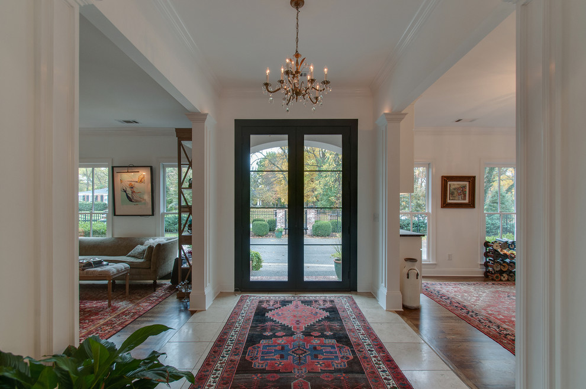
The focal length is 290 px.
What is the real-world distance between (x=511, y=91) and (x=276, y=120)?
314 cm

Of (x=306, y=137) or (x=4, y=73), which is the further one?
(x=306, y=137)

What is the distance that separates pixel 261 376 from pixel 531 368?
65.4 inches

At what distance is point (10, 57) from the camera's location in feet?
3.51

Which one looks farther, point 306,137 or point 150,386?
point 306,137

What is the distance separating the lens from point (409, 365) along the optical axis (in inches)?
90.2

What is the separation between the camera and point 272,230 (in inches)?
163

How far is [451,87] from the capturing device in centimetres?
366

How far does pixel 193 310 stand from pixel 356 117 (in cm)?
337

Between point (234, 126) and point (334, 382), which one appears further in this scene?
point (234, 126)

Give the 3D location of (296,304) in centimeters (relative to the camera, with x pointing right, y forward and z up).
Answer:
(4, 359, -139)

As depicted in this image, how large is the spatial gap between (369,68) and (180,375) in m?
3.53

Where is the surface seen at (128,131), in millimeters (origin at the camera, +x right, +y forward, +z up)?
(-3237, 5598, 1238)

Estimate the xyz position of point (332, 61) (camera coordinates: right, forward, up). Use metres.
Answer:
(0.45, 3.26, 1.53)

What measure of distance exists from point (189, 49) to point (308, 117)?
1.80 metres

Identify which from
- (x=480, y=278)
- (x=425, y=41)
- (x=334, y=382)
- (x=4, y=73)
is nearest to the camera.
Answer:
(x=4, y=73)

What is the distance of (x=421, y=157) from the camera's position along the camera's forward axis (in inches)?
213

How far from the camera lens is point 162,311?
347 cm

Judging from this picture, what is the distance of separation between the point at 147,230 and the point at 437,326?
5117mm

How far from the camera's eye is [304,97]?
258 centimetres

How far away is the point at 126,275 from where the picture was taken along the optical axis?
4.06 metres

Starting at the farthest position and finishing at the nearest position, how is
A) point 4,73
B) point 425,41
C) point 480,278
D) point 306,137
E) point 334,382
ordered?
point 480,278 > point 306,137 > point 425,41 > point 334,382 > point 4,73

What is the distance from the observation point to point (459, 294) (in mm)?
4176
